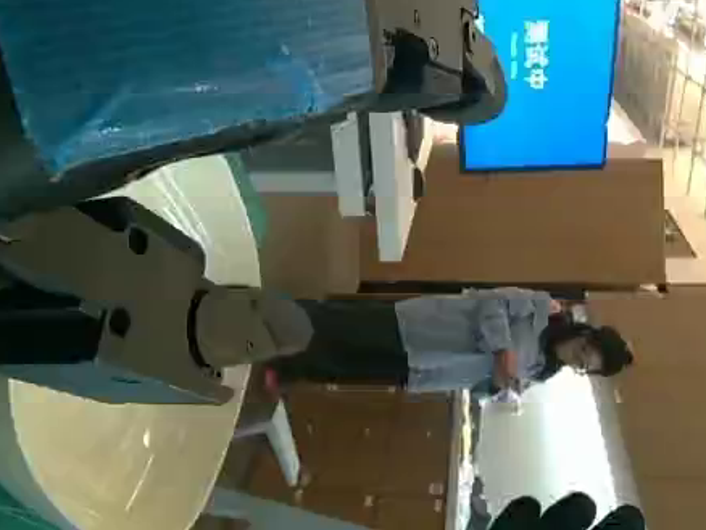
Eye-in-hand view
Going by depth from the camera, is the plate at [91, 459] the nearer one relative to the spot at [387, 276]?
Yes
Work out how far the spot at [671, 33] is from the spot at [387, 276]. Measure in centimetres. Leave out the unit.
297.1
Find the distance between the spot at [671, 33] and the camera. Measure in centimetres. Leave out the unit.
466.9
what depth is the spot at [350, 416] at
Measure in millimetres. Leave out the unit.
2740
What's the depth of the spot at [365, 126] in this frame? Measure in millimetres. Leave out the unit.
1360
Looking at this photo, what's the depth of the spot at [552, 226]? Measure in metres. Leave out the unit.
3.829
